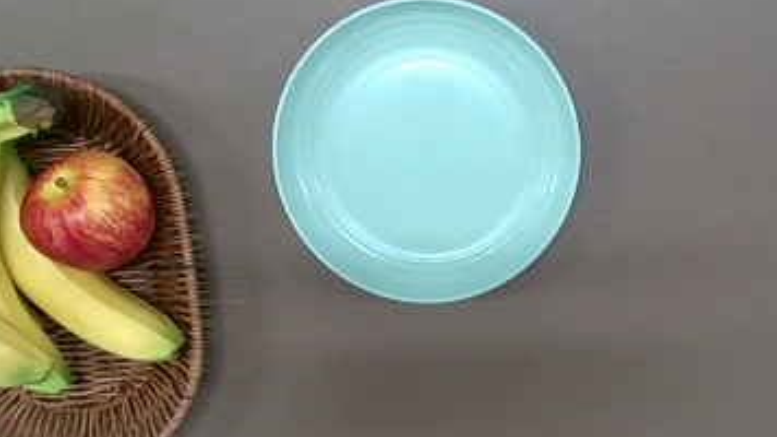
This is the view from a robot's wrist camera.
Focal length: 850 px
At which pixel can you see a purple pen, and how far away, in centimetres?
No purple pen visible

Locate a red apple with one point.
(90, 208)

